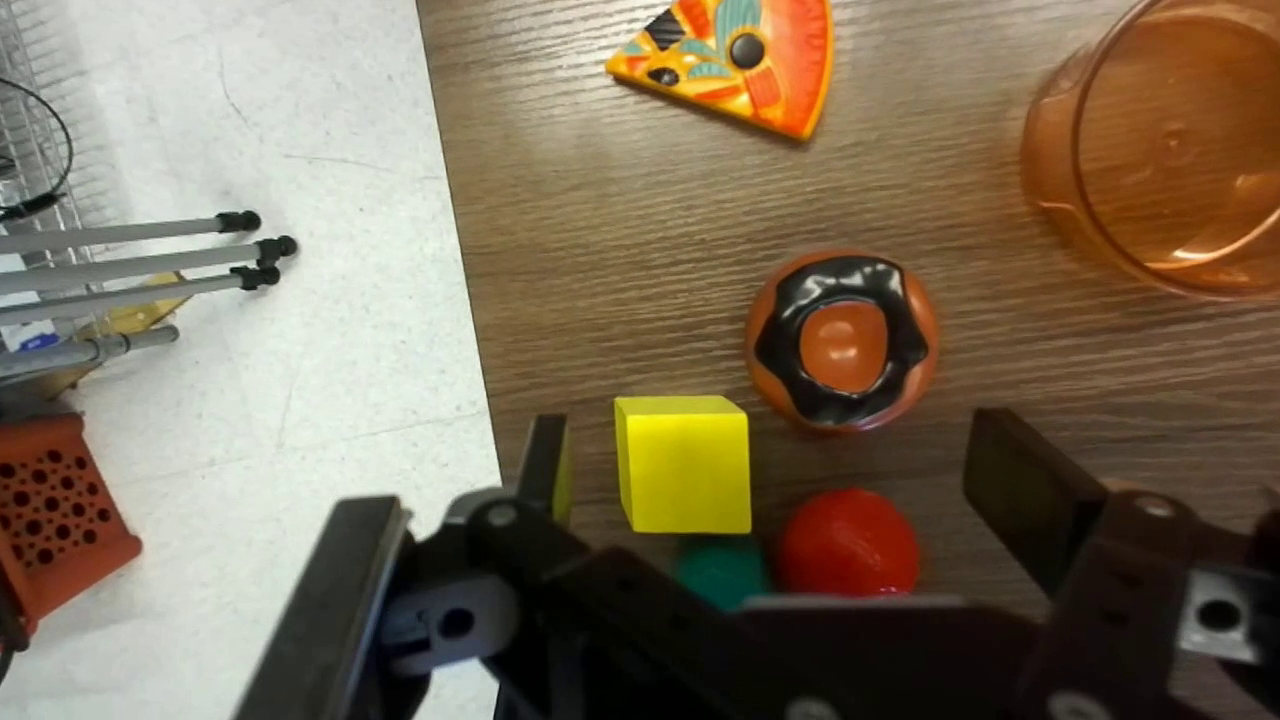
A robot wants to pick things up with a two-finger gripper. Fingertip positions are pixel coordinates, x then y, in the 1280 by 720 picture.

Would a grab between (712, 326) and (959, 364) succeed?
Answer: Yes

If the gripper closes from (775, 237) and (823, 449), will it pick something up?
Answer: Yes

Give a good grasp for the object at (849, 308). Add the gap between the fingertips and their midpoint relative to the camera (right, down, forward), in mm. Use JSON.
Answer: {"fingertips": [[815, 446], [853, 221]], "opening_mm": 75, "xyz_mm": [64, -8, 241]}

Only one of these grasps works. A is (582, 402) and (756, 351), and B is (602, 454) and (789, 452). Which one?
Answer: B

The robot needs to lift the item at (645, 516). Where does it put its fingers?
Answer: [[608, 456], [782, 452]]

